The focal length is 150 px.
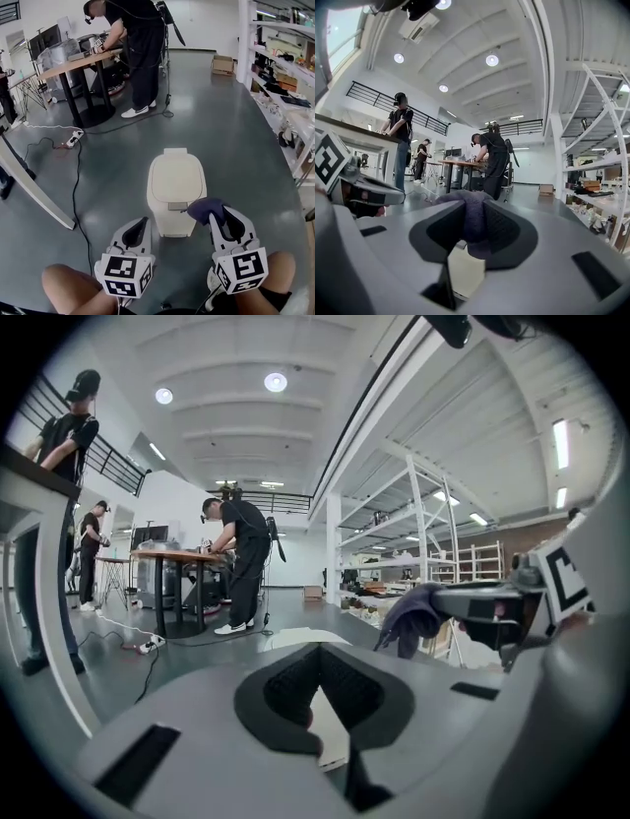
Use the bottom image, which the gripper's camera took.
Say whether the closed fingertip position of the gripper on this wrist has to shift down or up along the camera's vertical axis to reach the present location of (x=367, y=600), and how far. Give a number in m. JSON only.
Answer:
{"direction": "down", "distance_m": 0.340}

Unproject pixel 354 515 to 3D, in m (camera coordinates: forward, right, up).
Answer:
(2.275, 0.594, 0.834)

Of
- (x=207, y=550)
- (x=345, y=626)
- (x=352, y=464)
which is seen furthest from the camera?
(x=352, y=464)

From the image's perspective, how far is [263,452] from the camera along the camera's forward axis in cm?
502.9

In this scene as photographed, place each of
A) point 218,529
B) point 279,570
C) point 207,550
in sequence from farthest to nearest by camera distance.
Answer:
point 279,570, point 218,529, point 207,550

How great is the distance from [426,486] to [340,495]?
198.1 cm

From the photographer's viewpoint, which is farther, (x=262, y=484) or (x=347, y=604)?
(x=262, y=484)

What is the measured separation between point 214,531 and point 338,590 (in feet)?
10.493

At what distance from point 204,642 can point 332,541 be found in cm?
255.8

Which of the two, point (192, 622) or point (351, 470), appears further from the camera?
point (351, 470)

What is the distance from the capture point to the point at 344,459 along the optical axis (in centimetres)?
217.9

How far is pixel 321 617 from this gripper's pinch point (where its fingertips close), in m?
2.025

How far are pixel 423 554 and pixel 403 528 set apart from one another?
26.71 inches

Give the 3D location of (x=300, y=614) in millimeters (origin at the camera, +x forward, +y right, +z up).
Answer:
(2110, -249, -680)

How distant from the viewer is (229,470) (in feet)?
19.059

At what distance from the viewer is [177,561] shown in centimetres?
128.6

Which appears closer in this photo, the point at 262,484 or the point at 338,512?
the point at 338,512

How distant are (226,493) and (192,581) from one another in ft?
14.984

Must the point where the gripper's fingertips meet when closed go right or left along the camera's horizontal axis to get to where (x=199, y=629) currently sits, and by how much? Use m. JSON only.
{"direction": "left", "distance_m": 1.181}

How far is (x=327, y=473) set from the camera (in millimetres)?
2782

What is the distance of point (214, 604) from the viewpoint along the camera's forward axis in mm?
1973

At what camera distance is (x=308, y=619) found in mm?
1891

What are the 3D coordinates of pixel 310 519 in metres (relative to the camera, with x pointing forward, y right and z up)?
(4.902, -0.211, 1.667)

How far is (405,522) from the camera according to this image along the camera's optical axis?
1350 millimetres

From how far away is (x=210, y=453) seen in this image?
449.3 centimetres

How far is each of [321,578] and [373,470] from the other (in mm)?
4472

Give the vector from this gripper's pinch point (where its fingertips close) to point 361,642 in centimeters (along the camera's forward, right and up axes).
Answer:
(108.8, 38.6, -59.7)
